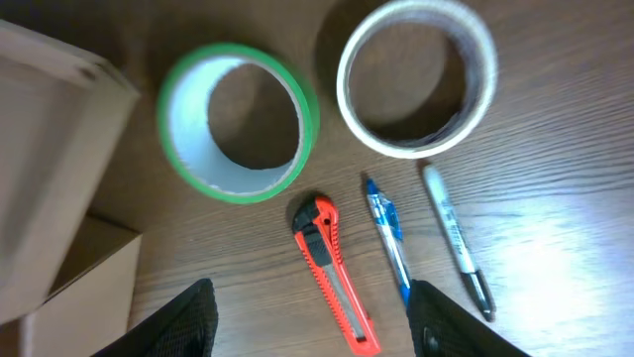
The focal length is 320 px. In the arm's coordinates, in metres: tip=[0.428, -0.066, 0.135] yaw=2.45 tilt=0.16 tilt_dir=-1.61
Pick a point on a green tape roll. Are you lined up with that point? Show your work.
Green tape roll: at (234, 183)
Spot straight below the gripper: (335, 167)
Gap right in the picture ≈ -0.063 m
Gap up in the picture ≈ -0.003 m
Picture right, in the arm's axes = (cos(yaw), sin(yaw)) = (cos(2.45), sin(2.45)) = (-0.770, 0.638)
Picture up, in the arm's axes = (-sin(yaw), cos(yaw)) = (-0.638, -0.770)
Move = gap right · picture right + gap up · picture up = -0.063 · (-0.770, 0.638) + (-0.003) · (-0.638, -0.770) = (0.050, -0.038) m
New position = tip + move = (0.428, -0.066) + (0.050, -0.038) = (0.478, -0.104) m
Length of the move = √(0.050² + (-0.038)²) = 0.063 m
Lined up (within 0.02 m)? 0.063 ≥ 0.02, so no
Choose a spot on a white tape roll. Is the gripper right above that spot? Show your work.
White tape roll: at (443, 14)
Spot straight below the gripper: (335, 167)
Gap right in the picture ≈ 0.060 m
Gap up in the picture ≈ 0.097 m
Picture right, in the arm's axes = (cos(yaw), sin(yaw)) = (cos(2.45), sin(2.45)) = (-0.770, 0.638)
Picture up, in the arm's axes = (-sin(yaw), cos(yaw)) = (-0.638, -0.770)
Move = gap right · picture right + gap up · picture up = 0.060 · (-0.770, 0.638) + 0.097 · (-0.638, -0.770) = (-0.108, -0.036) m
New position = tip + move = (0.428, -0.066) + (-0.108, -0.036) = (0.320, -0.102) m
Length of the move = √((-0.108)² + (-0.036)²) = 0.114 m
Lined up (within 0.02 m)? 0.114 ≥ 0.02, so no
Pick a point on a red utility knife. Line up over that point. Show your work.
Red utility knife: at (315, 221)
Spot straight below the gripper: (335, 167)
Gap right in the picture ≈ -0.013 m
Gap up in the picture ≈ -0.039 m
Picture right, in the arm's axes = (cos(yaw), sin(yaw)) = (cos(2.45), sin(2.45)) = (-0.770, 0.638)
Picture up, in the arm's axes = (-sin(yaw), cos(yaw)) = (-0.638, -0.770)
Move = gap right · picture right + gap up · picture up = -0.013 · (-0.770, 0.638) + (-0.039) · (-0.638, -0.770) = (0.035, 0.022) m
New position = tip + move = (0.428, -0.066) + (0.035, 0.022) = (0.463, -0.044) m
Length of the move = √(0.035² + 0.022²) = 0.041 m
Lined up before the move (within 0.02 m)? 0.041 ≥ 0.02, so no
